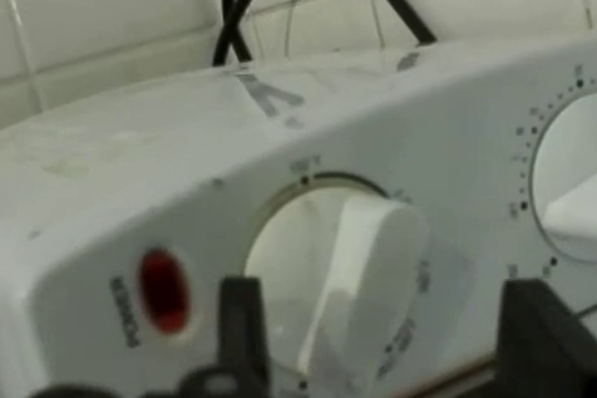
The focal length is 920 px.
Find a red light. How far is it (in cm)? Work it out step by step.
Position in the image: (163, 289)
Endpoints: (152, 250), (175, 332)
Size in pixels = √((175 − 152)² + (332 − 250)²) = 85 px
Real size ≈ 1.7 cm
Depth = focal length × real size / size in pixels = 920 × 1.7 / 85 = 18.4 cm
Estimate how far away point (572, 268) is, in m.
0.216
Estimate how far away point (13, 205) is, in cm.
21.8
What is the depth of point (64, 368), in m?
0.170
